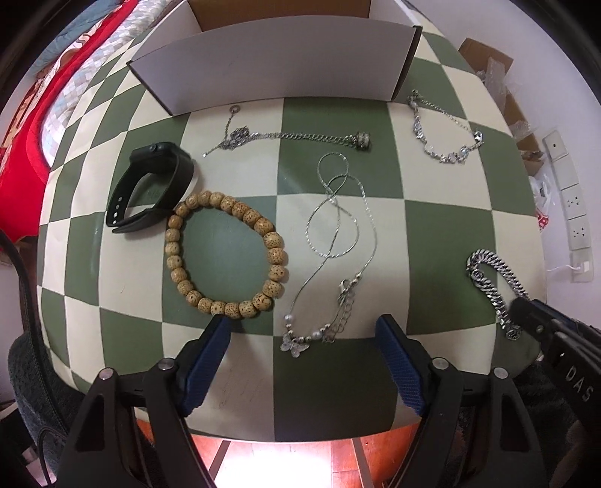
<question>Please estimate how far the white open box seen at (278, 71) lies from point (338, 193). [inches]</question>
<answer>3.6in</answer>
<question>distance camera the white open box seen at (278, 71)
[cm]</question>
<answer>11.5cm</answer>
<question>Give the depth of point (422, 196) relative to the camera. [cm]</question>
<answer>12.9cm</answer>
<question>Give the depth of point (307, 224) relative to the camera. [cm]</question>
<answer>13.1cm</answer>
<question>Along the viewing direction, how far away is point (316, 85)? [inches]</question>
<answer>5.0in</answer>
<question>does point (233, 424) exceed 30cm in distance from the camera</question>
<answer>Nope</answer>
